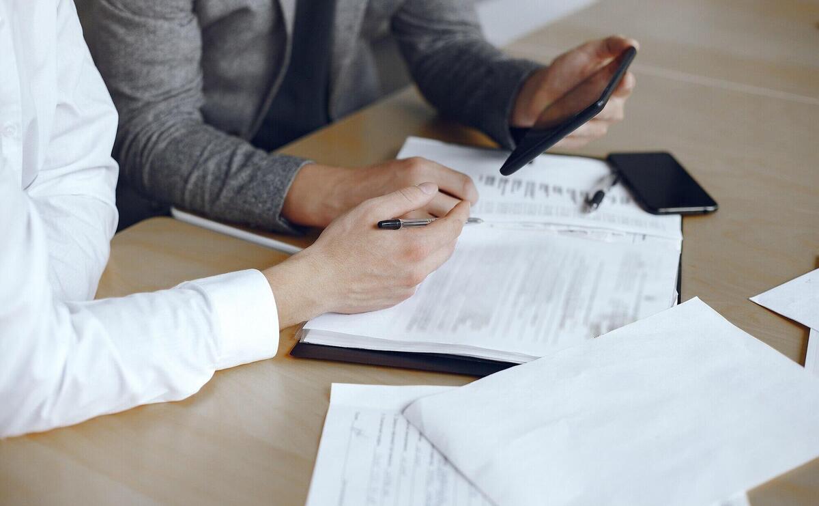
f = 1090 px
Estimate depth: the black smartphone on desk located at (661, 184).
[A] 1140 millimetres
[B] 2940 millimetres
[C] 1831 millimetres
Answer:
A
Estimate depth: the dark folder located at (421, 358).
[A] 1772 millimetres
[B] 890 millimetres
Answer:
B
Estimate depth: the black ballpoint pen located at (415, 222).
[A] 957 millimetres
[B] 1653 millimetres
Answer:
A
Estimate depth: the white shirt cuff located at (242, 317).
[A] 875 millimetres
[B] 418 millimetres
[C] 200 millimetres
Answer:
A
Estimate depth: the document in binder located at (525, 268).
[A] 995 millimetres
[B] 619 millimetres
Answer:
A
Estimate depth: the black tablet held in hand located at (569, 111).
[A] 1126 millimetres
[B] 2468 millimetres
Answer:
A
